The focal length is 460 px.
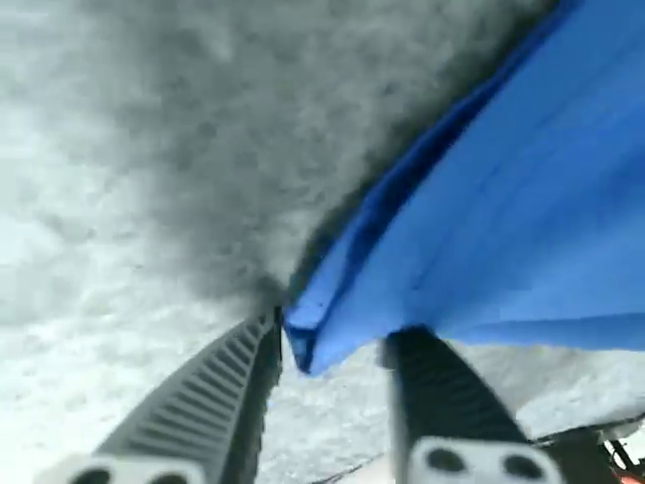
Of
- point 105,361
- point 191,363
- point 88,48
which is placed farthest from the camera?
point 105,361

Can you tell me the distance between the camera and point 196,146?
0.090 metres

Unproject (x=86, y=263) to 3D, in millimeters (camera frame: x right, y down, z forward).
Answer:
(-53, 6, 107)

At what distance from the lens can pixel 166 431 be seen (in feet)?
0.277

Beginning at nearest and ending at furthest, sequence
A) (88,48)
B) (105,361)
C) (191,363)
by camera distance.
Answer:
1. (88,48)
2. (191,363)
3. (105,361)

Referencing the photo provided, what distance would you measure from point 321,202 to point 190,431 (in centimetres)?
5.7

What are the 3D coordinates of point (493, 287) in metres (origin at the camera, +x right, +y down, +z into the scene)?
(0.055, 0.015, 0.140)

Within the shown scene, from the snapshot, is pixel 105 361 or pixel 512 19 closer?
pixel 512 19

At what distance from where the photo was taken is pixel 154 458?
7.8 cm

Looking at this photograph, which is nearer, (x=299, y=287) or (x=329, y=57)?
(x=329, y=57)

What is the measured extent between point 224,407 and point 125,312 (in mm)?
49

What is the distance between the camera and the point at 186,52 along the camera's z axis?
76 millimetres

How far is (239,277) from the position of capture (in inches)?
4.91

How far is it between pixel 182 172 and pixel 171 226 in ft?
0.052

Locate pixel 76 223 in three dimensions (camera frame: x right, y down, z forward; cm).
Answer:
(-5.0, -0.3, 9.7)

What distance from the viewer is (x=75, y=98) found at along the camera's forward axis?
0.077m

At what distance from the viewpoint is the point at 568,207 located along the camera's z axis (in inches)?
4.96

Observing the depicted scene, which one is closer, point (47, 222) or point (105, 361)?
point (47, 222)

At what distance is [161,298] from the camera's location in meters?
0.124

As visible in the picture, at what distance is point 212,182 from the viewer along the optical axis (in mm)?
97

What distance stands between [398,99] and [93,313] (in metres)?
0.093
